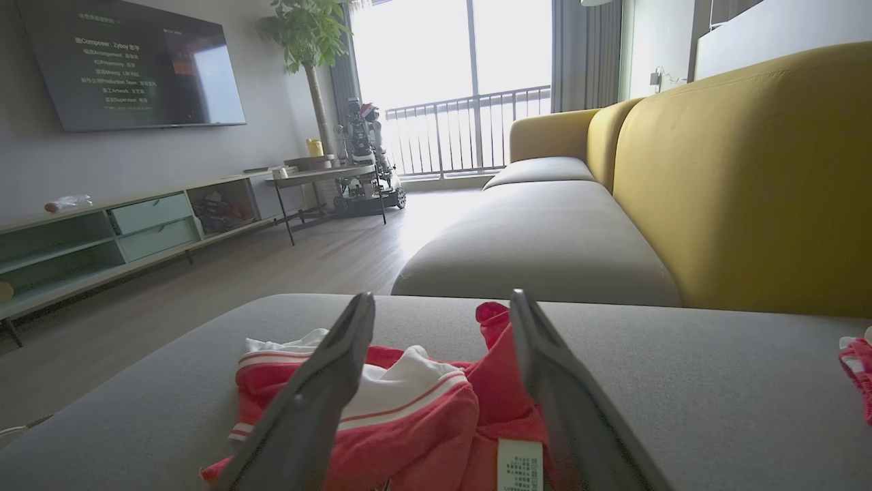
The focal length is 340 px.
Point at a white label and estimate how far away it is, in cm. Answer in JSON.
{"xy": [519, 454], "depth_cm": 18.1}
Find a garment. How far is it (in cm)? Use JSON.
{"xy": [431, 411], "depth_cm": 19.2}
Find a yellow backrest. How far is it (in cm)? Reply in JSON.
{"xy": [743, 168], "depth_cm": 43.8}
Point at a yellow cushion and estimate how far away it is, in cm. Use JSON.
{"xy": [603, 130], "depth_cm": 153.5}
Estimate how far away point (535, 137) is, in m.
2.423
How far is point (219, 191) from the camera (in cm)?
239.8
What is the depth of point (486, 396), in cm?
20.5
